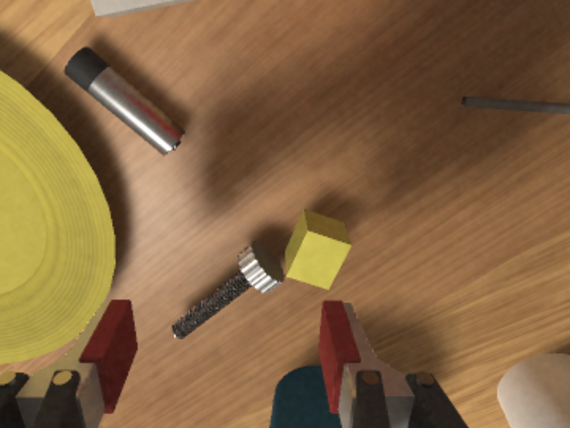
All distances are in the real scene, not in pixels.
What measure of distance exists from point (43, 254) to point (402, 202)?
0.18 meters

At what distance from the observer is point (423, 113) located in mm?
170

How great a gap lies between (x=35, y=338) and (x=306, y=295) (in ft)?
0.48

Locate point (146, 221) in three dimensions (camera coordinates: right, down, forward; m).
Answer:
(-0.069, 0.003, 0.188)

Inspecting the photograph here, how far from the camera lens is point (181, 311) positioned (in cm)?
21.3

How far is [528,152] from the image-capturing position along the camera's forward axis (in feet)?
0.59

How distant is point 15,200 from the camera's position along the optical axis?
0.578 feet

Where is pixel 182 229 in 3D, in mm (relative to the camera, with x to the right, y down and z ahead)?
(-51, 7, 190)

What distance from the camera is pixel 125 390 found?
23.8cm

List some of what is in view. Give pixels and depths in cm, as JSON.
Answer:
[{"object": "battery", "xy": [124, 100], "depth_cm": 14.9}, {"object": "bolt", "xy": [255, 270], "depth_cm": 17.5}, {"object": "block", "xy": [317, 249], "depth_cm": 17.2}]

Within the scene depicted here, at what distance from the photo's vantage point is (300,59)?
6.21 inches

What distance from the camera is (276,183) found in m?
0.18

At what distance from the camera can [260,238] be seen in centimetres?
19.4
